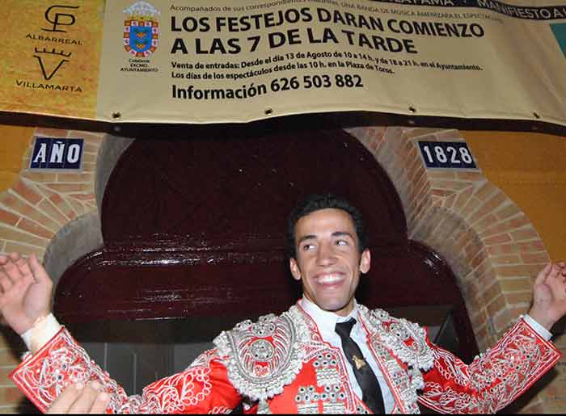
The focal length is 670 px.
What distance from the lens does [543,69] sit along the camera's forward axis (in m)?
3.51

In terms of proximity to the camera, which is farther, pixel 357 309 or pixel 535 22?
pixel 535 22

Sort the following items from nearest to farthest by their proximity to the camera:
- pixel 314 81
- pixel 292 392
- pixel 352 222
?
pixel 292 392, pixel 352 222, pixel 314 81

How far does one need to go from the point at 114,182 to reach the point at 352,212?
169cm

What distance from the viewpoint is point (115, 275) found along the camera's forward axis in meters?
3.46

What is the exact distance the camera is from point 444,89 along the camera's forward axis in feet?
10.7

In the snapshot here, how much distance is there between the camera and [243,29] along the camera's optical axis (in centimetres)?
328

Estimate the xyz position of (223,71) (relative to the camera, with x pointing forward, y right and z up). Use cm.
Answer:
(314, -28, 64)

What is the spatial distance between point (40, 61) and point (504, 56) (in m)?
2.27

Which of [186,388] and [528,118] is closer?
[186,388]

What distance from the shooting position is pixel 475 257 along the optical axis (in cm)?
358

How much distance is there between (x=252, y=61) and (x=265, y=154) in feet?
3.06

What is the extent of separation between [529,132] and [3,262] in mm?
3117

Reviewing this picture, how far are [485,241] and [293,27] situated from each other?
1.49 meters

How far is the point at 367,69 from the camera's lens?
125 inches

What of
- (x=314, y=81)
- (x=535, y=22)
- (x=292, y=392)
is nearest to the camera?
(x=292, y=392)

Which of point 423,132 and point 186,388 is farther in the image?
point 423,132

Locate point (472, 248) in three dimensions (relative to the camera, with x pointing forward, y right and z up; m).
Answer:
(3.60, 1.02, -0.22)

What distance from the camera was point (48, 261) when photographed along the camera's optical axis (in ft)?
10.4

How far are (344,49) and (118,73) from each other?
3.50 ft

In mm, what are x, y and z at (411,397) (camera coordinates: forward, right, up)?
(2256, 431, -636)

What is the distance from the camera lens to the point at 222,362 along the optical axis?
2.20m

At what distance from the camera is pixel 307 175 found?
156 inches
